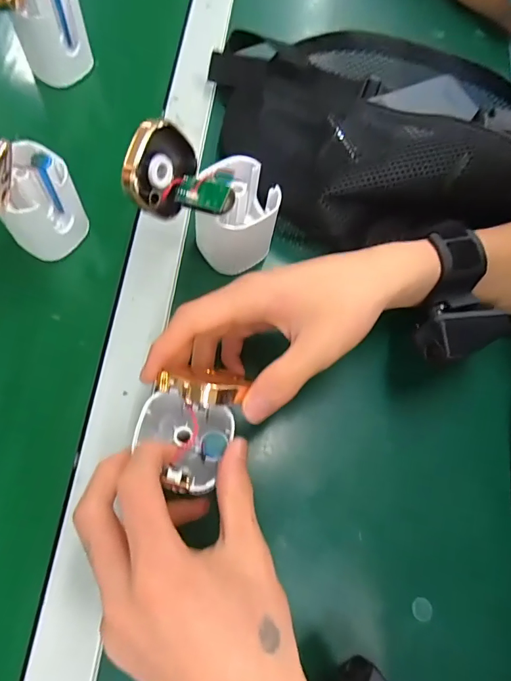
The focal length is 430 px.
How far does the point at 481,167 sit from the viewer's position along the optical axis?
33.8 cm

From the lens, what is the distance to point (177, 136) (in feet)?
0.912

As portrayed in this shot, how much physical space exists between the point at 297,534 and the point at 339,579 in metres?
0.039

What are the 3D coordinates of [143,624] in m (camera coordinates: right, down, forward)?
(-0.047, 0.118, 0.171)

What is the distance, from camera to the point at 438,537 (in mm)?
307

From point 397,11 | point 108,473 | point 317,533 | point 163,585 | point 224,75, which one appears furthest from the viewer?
point 397,11

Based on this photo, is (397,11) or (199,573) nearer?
(199,573)

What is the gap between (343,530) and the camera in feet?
1.007

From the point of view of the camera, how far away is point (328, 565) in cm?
29.3

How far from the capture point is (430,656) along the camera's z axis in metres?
0.264

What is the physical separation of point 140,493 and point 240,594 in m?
0.063

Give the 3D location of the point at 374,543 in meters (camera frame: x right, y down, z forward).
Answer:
(0.084, 0.145, 0.303)

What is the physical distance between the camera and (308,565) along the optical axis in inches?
11.46

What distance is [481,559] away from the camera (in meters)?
0.299

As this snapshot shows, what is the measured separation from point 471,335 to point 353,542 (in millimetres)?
162

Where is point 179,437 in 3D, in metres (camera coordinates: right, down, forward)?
(-0.043, 0.056, 0.239)

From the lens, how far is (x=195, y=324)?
24.7 centimetres

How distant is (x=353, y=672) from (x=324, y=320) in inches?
7.27

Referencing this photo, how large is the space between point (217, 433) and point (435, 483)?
0.181 m

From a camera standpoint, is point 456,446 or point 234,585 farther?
point 456,446

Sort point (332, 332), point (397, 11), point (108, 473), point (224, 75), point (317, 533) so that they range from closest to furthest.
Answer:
point (108, 473) < point (332, 332) < point (317, 533) < point (224, 75) < point (397, 11)

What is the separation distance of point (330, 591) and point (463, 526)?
0.352ft

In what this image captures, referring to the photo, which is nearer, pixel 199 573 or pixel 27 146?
pixel 199 573
